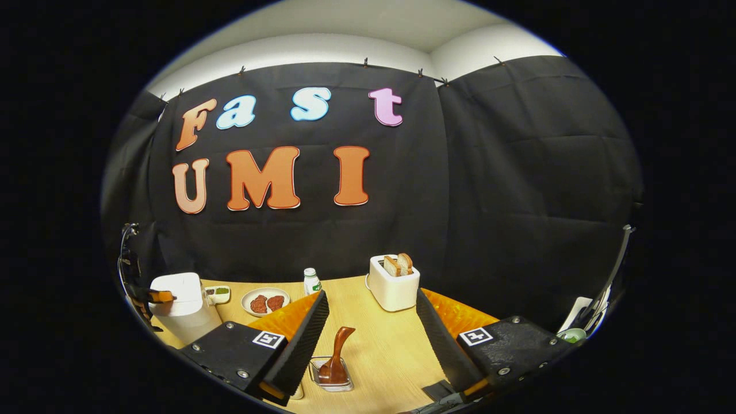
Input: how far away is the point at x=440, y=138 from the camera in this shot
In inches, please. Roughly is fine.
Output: Approximately 36 inches.
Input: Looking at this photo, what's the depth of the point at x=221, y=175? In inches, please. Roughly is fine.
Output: It's about 25 inches away.
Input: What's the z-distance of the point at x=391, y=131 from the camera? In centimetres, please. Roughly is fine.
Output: 86 centimetres from the camera.
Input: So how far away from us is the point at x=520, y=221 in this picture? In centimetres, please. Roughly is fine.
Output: About 56 centimetres from the camera.
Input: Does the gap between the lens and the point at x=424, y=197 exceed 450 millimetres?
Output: yes
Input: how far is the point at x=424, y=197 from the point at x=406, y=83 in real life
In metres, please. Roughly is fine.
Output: 0.80 metres or so.
